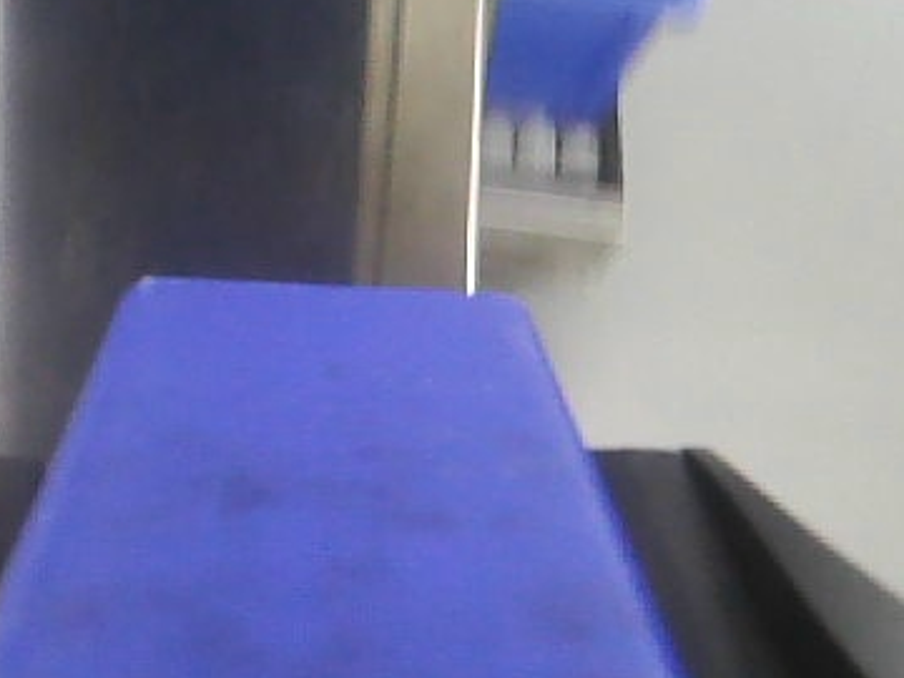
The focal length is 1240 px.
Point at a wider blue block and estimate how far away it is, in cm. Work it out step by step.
Pixel: (320, 598)
Edge pixels: (11, 562), (631, 562)
Apparent size = 631 - 11 = 620 px
True size ≈ 4.0 cm
Distance from the camera = focal length × true size / apparent size = 1240 × 4.0 / 620 = 8.0 cm
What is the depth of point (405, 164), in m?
0.30
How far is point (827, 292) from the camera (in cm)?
112.6
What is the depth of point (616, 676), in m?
0.07
